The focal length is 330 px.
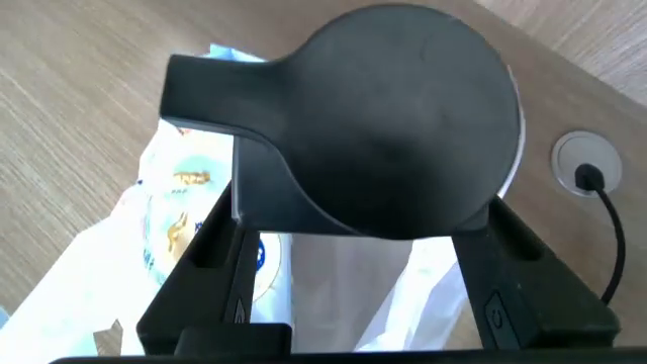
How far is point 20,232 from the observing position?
25.8cm

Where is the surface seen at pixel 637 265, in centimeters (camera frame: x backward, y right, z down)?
(-25.3, 24.6, 6.6)

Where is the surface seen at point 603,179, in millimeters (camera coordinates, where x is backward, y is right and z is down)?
(-266, 230, -1)

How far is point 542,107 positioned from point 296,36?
0.228m

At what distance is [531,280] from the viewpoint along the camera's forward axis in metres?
0.073

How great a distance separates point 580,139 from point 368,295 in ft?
0.734

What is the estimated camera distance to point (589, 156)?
271 millimetres

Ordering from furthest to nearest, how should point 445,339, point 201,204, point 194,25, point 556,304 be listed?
point 194,25
point 445,339
point 201,204
point 556,304

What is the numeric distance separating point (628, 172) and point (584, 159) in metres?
0.038

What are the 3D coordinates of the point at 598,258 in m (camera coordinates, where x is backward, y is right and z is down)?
(-0.251, 0.215, 0.060)

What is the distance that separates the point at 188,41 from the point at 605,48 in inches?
13.68

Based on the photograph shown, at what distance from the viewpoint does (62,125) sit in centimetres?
28.0

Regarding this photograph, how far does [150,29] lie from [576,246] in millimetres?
411

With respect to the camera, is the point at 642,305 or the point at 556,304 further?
the point at 642,305

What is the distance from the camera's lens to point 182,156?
167 mm

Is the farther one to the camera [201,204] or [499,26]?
[499,26]

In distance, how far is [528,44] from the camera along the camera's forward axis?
29.1 centimetres

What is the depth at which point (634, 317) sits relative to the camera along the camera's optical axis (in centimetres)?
24.4

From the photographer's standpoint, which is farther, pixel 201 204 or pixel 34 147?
pixel 34 147

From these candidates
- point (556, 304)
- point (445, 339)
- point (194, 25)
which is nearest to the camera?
point (556, 304)

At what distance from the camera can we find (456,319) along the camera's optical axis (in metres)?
0.237

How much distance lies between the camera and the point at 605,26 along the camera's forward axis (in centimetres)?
24.2

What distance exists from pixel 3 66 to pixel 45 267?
0.629ft
